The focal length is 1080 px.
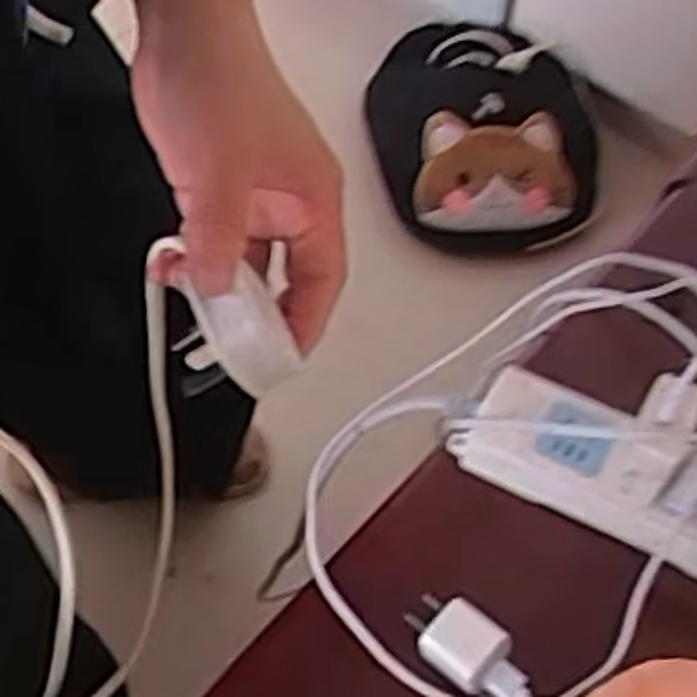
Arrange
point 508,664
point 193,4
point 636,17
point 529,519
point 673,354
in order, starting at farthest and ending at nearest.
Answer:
1. point 636,17
2. point 673,354
3. point 529,519
4. point 508,664
5. point 193,4

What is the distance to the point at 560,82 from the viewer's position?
4.590ft

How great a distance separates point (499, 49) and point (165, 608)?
0.834m

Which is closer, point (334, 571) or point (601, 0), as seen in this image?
point (334, 571)

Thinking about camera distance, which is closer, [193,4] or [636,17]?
[193,4]

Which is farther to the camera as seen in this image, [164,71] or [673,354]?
[673,354]

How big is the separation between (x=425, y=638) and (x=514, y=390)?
0.145 m

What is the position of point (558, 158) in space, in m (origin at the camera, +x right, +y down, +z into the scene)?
(0.259, -0.235, 1.342)

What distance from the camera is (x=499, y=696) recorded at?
1.643ft

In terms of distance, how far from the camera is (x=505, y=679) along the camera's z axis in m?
0.501

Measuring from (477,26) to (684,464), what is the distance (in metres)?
1.080

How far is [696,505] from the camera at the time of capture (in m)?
0.522

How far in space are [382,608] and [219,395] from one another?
0.487 meters

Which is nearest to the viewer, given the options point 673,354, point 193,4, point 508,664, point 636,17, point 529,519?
point 193,4

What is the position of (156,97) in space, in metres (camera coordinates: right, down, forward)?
(-0.077, -0.100, 0.425)

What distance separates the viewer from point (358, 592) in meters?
0.532

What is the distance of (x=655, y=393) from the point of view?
1.725ft

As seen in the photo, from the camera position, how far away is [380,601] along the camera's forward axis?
1.734ft

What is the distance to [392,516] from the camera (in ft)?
1.857

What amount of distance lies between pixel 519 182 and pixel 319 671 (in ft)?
3.019

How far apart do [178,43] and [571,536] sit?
306 mm

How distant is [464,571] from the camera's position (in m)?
0.537

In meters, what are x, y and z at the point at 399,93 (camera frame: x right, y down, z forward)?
(0.067, -0.338, 1.428)
